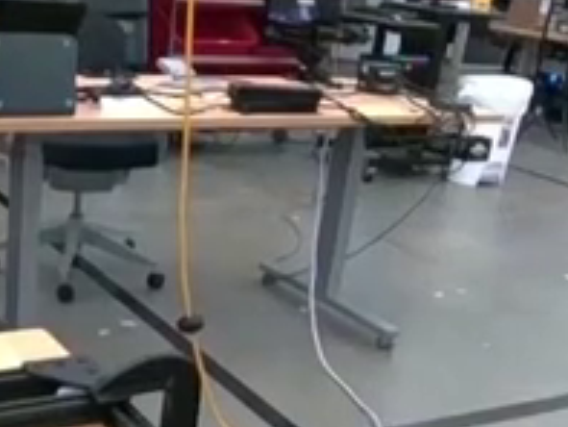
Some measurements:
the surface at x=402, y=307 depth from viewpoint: 3.651 m
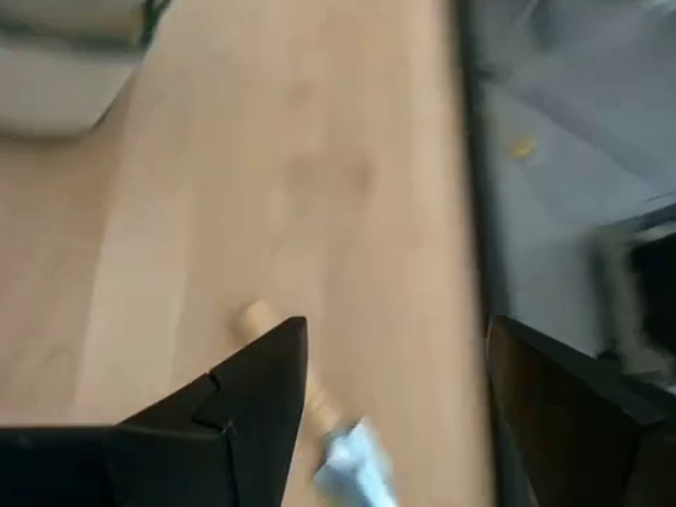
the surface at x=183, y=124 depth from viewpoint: 0.304 m
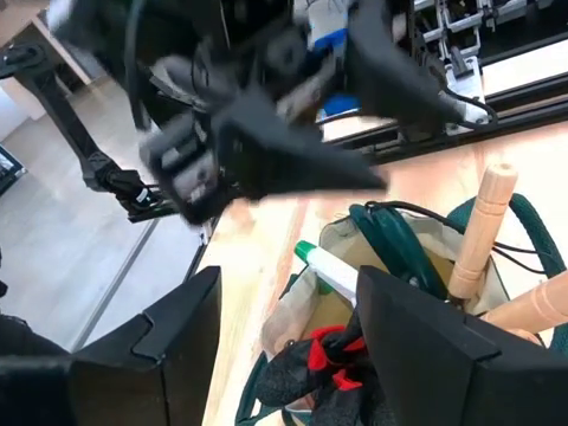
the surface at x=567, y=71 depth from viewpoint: 0.531 m
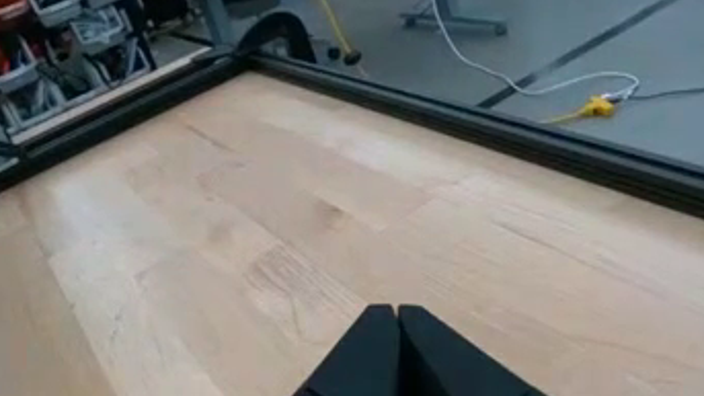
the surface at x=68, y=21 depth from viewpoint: 2.172 m
